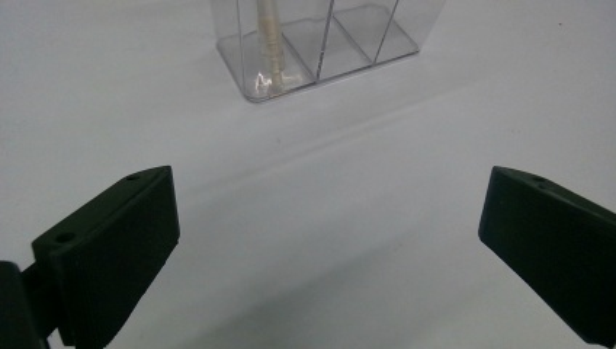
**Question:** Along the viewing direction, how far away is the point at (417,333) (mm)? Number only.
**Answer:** 129

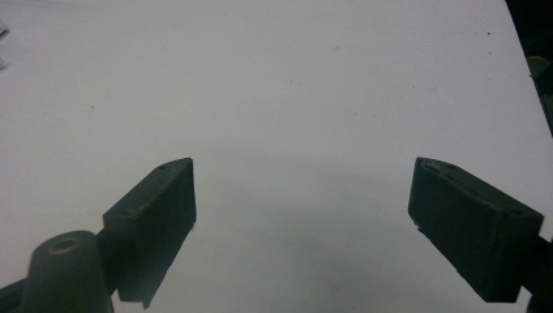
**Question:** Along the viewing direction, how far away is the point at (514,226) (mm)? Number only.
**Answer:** 63

